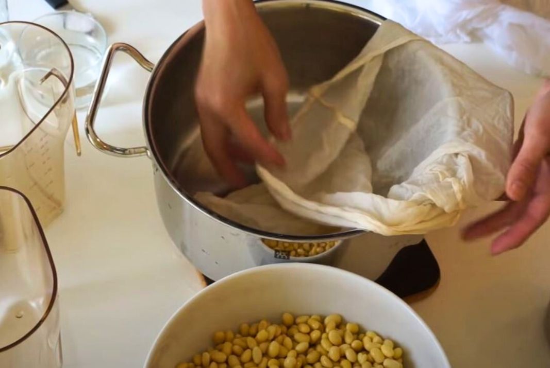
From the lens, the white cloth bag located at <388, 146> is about 969 millimetres away.
